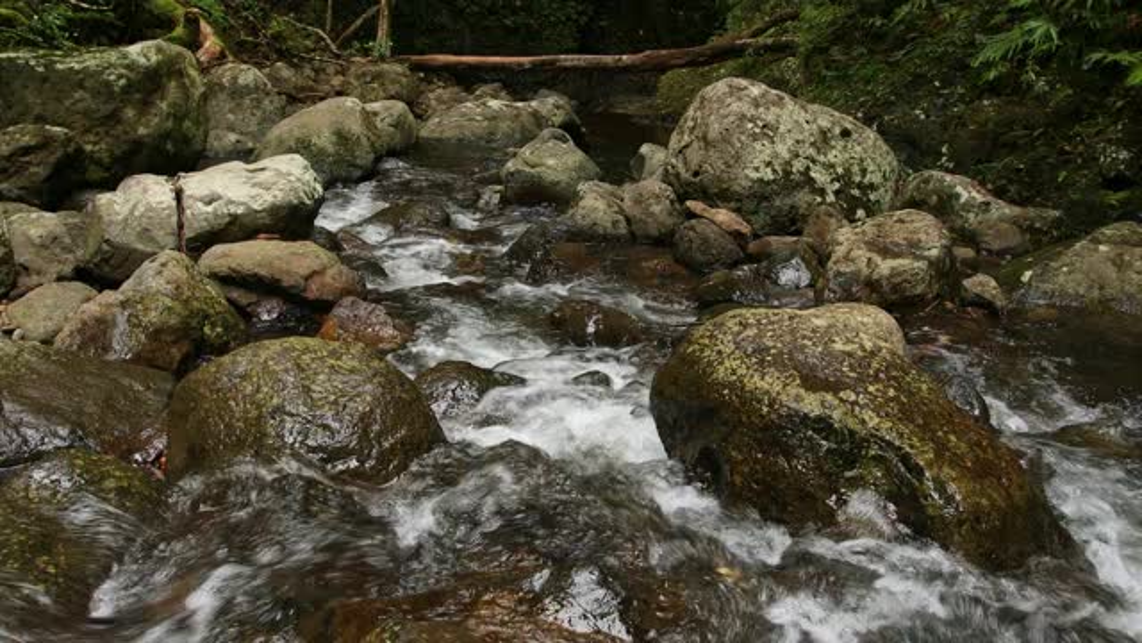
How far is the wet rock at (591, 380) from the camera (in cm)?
587.5
